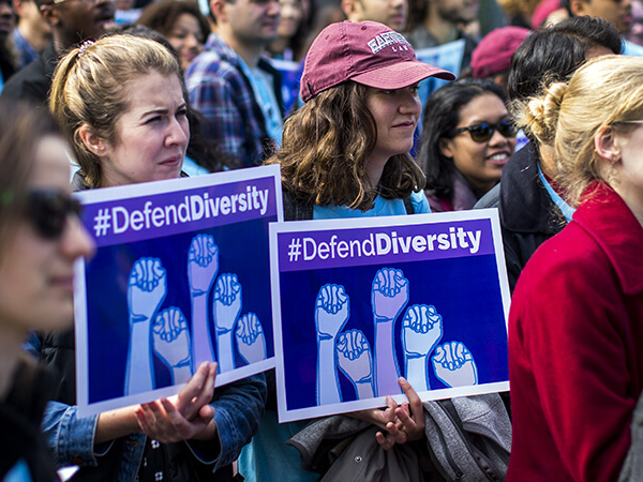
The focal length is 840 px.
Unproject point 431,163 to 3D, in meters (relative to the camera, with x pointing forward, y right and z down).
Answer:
(4.50, 0.59, -0.42)

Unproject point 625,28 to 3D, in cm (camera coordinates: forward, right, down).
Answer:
(748, 276, -193)

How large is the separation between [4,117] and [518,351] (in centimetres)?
153

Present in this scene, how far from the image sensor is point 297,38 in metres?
8.83

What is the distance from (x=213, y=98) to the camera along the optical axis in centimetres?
581

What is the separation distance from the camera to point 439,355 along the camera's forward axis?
2823 millimetres

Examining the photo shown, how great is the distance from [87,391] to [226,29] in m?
4.71

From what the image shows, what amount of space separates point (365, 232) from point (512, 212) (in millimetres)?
707

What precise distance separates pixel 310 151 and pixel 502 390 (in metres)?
1.16

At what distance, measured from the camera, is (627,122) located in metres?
2.40

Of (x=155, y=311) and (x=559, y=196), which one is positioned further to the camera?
(x=559, y=196)

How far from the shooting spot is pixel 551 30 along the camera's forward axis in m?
3.83

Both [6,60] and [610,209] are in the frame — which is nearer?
[610,209]

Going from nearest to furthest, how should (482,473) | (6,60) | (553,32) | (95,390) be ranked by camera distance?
(95,390), (482,473), (553,32), (6,60)

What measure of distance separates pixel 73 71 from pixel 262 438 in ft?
4.88

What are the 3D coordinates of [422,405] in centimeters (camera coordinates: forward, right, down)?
(283, 34, 56)

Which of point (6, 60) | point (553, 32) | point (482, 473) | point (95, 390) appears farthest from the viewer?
point (6, 60)

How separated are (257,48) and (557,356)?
16.1 feet

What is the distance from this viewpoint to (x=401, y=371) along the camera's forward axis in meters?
2.80

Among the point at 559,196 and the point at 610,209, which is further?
the point at 559,196

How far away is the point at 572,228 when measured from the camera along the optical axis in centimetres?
239

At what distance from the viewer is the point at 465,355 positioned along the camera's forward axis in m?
2.85

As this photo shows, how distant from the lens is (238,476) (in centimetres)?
285
